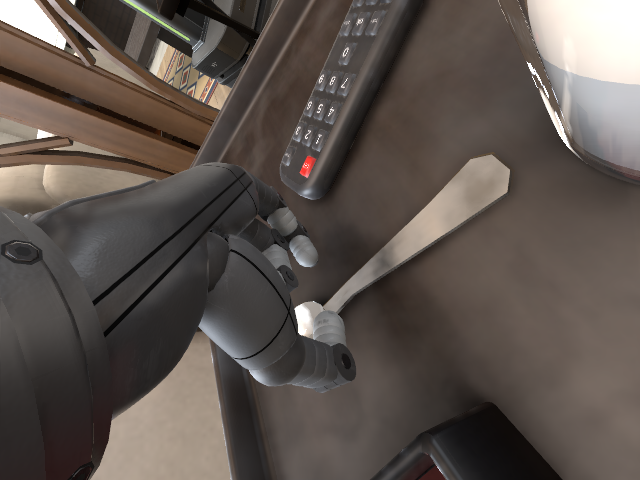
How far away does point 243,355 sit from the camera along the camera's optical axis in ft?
0.273

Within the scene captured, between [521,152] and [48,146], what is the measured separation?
0.646 m

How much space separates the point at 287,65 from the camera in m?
0.257

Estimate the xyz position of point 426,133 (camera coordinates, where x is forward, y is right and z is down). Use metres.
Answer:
(0.147, 0.051, -0.051)

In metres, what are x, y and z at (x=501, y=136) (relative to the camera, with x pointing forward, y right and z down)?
(0.121, 0.072, -0.041)

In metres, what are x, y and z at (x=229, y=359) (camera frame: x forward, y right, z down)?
(0.212, -0.063, 0.083)

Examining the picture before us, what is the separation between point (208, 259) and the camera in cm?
7.3

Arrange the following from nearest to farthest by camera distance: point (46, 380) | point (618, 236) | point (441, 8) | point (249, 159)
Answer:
point (46, 380)
point (618, 236)
point (441, 8)
point (249, 159)

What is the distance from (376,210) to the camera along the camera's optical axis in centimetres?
16.0

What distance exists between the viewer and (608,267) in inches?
3.62

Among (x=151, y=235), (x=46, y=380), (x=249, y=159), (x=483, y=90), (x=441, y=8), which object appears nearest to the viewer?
(x=46, y=380)

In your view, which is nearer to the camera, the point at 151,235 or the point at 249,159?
the point at 151,235

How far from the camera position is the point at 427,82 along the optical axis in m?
0.152

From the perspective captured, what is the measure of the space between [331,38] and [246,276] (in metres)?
0.210

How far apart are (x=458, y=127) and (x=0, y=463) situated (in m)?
0.157

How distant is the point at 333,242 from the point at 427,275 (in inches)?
2.42

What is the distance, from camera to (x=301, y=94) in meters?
0.233

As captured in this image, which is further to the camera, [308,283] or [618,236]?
[308,283]

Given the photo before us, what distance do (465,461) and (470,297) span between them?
2.34 inches

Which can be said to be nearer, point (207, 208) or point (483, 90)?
point (207, 208)

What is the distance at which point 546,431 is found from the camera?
0.312ft

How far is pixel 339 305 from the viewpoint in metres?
0.154

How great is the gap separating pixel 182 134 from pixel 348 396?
0.592m
